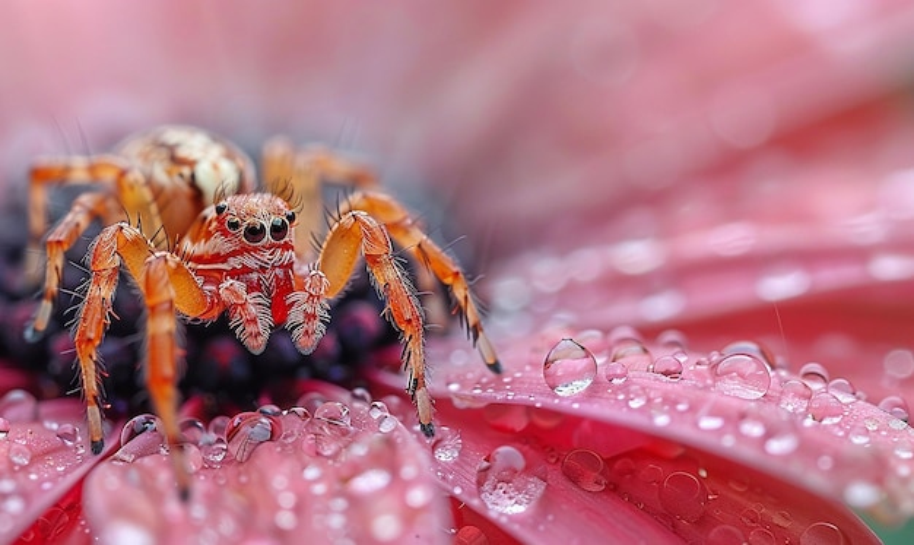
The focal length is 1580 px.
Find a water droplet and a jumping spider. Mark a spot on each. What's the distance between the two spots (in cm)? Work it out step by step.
Water droplet: at (507, 482), depth ≈ 4.3 cm
Jumping spider: at (228, 253), depth ≈ 4.9 cm
Offset in the image plane ≈ 1.1 cm
Depth offset = 4.9 - 4.3 = 0.6 cm
Straight-line distance = √(offset in the image plane² + depth offset²) = √(1.1² + 0.6²) = 1.3 cm
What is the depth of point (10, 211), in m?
0.063
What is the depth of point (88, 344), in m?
0.045
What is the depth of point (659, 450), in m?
0.045
